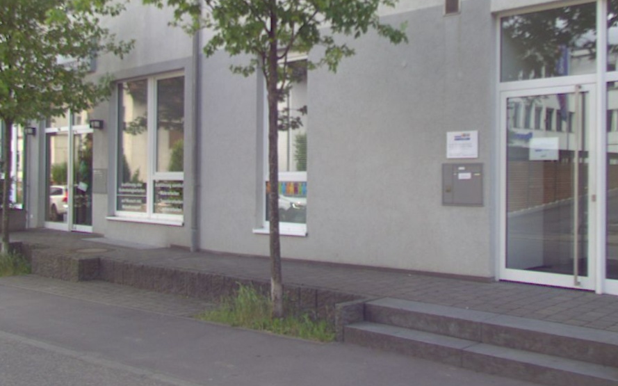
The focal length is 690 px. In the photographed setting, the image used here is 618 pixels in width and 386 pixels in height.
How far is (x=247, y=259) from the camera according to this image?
10386 mm

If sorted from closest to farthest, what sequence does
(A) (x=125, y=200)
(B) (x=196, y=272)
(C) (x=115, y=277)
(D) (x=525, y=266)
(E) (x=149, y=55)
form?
(D) (x=525, y=266) < (B) (x=196, y=272) < (C) (x=115, y=277) < (E) (x=149, y=55) < (A) (x=125, y=200)

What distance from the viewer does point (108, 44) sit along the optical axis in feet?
43.7

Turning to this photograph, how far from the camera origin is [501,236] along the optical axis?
7.89 meters

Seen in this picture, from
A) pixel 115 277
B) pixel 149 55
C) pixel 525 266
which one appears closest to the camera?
pixel 525 266

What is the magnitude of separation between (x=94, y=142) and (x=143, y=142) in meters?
3.09

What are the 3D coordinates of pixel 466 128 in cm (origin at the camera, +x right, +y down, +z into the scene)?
(181, -73, 802)

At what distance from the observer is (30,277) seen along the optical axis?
1116 cm

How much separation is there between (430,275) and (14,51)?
705cm

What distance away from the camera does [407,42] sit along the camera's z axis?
745 cm

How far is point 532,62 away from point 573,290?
9.13 ft

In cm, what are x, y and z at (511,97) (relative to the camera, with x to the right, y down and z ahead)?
(227, -104, 786)

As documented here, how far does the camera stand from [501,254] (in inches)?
311

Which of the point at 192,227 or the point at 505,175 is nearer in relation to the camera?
the point at 505,175

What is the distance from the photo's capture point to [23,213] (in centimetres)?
1478

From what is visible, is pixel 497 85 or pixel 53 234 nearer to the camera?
pixel 497 85

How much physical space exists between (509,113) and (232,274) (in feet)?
12.6

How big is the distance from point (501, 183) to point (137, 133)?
9.81 m

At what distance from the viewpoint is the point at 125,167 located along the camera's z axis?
13.6m

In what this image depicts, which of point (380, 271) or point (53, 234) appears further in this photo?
point (53, 234)

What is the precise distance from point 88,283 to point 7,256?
2138 mm

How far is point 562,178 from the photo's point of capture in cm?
965

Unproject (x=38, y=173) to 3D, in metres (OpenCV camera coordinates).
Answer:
(-6.08, -0.42, 15.39)
